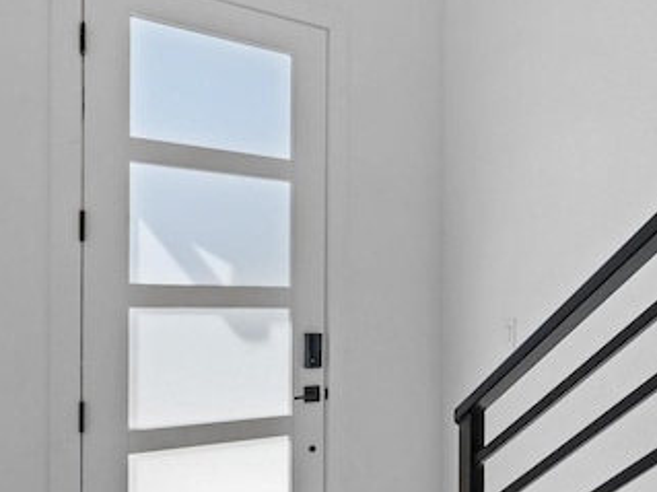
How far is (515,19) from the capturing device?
282 centimetres

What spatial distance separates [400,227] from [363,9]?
88 centimetres

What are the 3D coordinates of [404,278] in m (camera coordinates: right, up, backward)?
(0.32, -0.14, -3.06)

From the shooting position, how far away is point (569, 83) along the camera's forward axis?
2.53m

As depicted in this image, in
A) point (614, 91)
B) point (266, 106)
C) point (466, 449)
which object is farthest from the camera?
point (266, 106)

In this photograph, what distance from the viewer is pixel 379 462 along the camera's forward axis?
296 cm

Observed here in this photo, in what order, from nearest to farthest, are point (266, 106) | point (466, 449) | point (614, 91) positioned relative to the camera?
point (466, 449) → point (614, 91) → point (266, 106)

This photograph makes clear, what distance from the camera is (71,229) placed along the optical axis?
249 centimetres

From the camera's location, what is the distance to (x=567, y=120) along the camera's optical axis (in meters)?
2.52

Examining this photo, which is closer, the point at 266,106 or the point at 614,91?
the point at 614,91

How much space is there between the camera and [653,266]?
2.07 meters

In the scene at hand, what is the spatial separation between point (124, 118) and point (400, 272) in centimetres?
118

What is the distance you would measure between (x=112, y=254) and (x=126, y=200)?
18 cm

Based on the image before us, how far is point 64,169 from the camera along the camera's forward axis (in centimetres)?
249

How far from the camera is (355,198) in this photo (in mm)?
2979

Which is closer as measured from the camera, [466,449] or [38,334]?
[466,449]

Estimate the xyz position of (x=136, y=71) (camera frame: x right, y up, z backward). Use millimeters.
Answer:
(-609, 567, -2635)

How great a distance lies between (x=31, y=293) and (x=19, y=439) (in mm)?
446

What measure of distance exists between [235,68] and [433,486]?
6.10ft

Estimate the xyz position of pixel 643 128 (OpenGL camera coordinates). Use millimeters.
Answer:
(993, 375, -2217)

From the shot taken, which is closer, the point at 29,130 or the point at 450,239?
the point at 29,130

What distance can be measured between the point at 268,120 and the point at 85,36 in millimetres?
634

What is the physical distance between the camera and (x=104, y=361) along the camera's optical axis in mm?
2504
